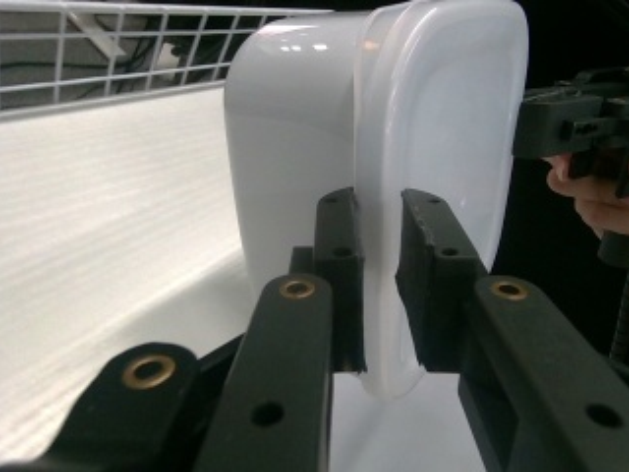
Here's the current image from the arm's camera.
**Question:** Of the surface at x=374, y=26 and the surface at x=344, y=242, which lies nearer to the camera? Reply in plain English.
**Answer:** Looks like the surface at x=344, y=242.

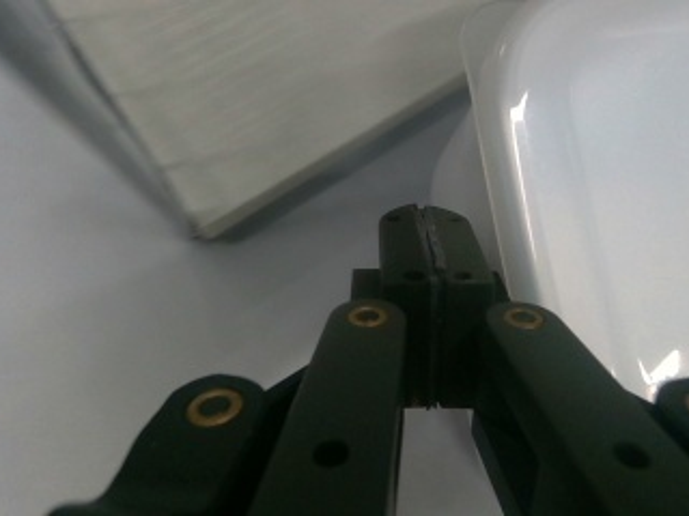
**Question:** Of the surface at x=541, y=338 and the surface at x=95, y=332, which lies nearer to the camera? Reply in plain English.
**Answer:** Looks like the surface at x=541, y=338.

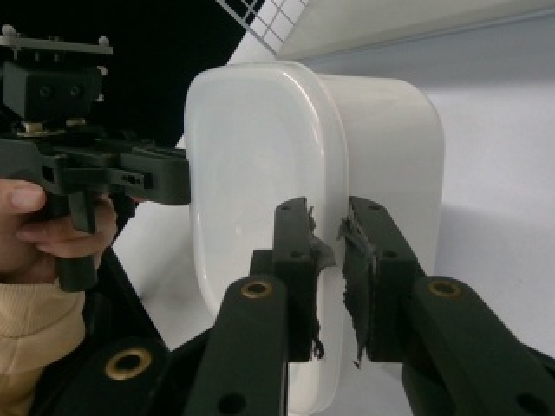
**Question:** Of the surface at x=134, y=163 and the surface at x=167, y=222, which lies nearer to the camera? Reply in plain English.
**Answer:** Looks like the surface at x=134, y=163.

